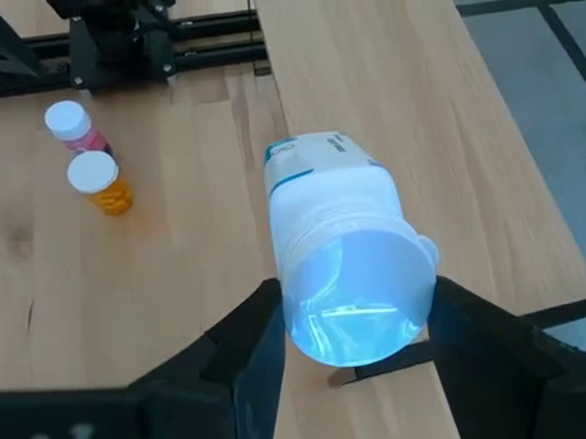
To reach the white bottle near (356,261), which way would the orange bottle near (93,172) need to slide across the image, right or left? Right
Relative to the white bottle near (356,261), is the orange bottle near (93,172) closer to or farther from the camera? Farther
with the orange bottle near (93,172) as reference, is the white bottle near (356,261) up or down in the image Down
Does the orange bottle near (93,172) measure wider than 3 in? No
